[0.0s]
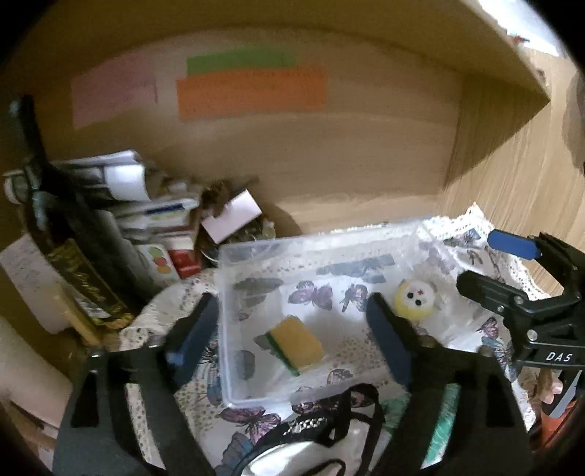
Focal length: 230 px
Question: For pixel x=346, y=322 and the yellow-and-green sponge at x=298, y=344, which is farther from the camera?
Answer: pixel x=346, y=322

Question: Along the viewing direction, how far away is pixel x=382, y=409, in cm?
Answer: 15.1

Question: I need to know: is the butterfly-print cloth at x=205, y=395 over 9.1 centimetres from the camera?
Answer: Yes

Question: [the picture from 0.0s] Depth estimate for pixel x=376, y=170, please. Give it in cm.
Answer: 37.1

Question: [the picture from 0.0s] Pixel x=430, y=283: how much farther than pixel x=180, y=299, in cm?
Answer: 7.2

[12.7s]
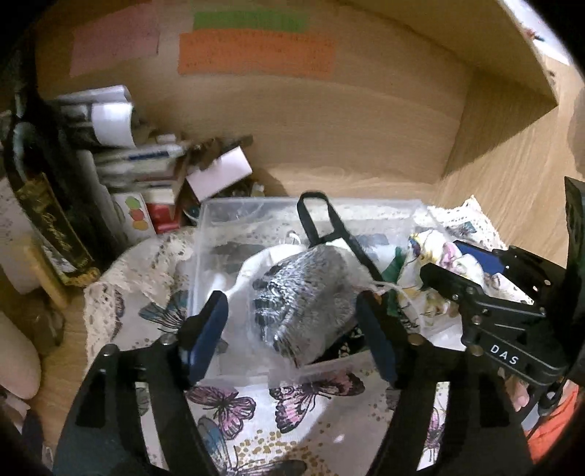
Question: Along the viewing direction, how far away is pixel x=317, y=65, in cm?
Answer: 23.9

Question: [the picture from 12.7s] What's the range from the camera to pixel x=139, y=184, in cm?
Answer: 17.2

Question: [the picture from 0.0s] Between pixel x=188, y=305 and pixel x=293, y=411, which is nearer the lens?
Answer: pixel x=293, y=411

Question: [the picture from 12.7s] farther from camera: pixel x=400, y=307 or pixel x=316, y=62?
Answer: pixel x=316, y=62

